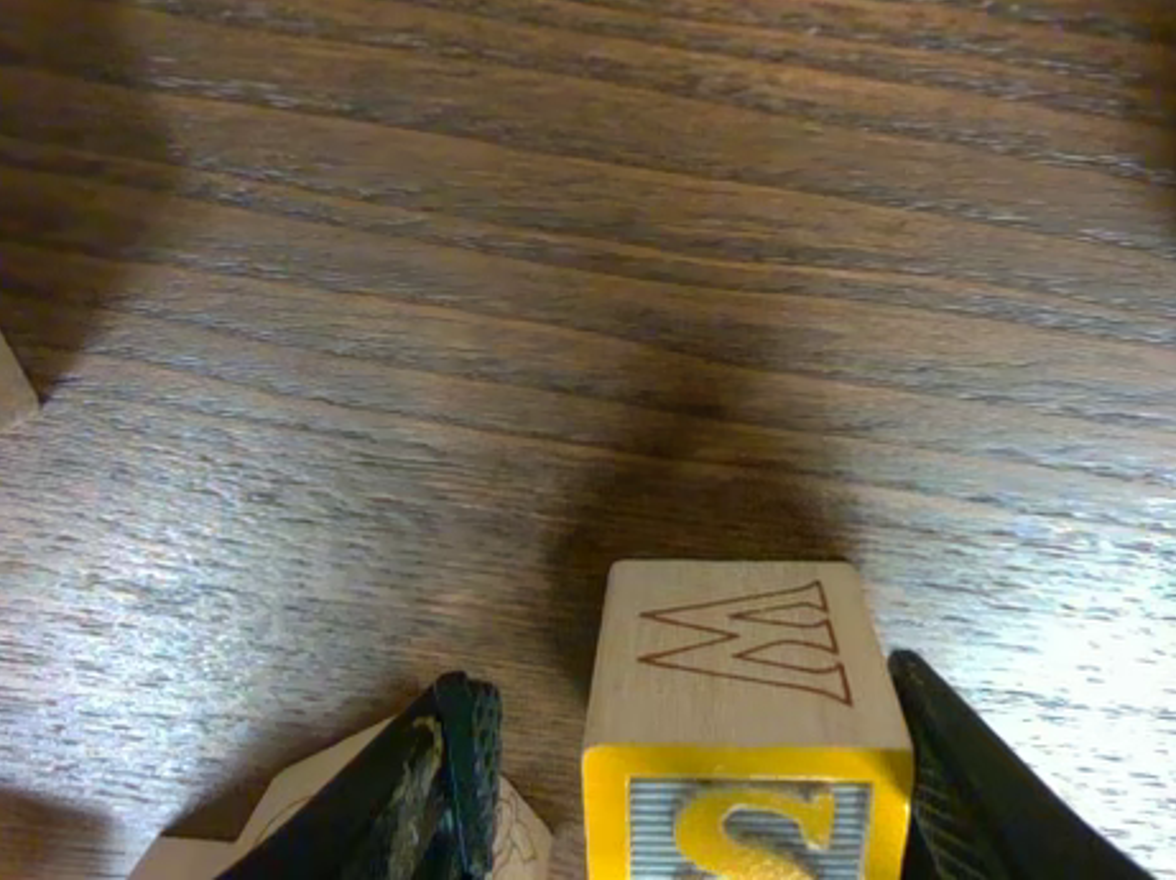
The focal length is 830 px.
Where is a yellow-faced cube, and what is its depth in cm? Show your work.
Location: (748, 740)
Endpoints: (588, 720), (901, 720)
Size in the image = 901 - 588 = 313 px
Physical size ≈ 2.9 cm
Depth = focal length · physical size / size in the image = 830 · 2.9 / 313 = 7.7 cm
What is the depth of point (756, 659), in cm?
8.3
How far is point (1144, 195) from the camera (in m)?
0.084
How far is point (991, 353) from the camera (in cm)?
9.1
